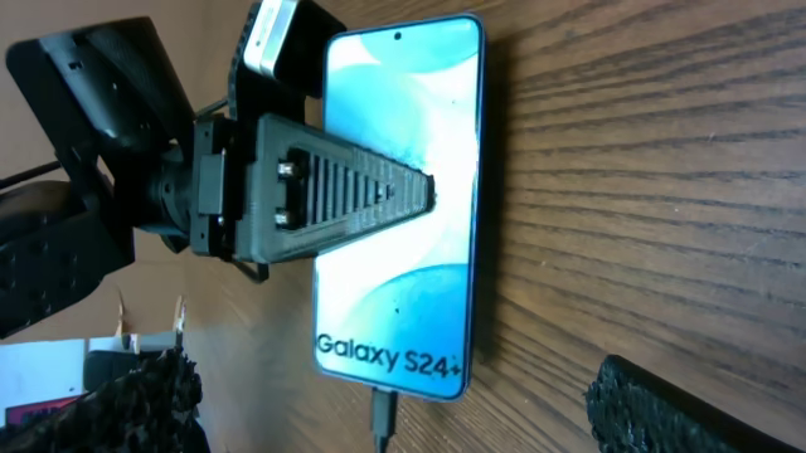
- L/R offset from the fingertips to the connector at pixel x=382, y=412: Left by 0.8 centimetres.
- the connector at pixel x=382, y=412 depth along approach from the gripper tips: 6.1 centimetres.
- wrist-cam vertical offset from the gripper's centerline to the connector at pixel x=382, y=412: Down by 8.3 centimetres.
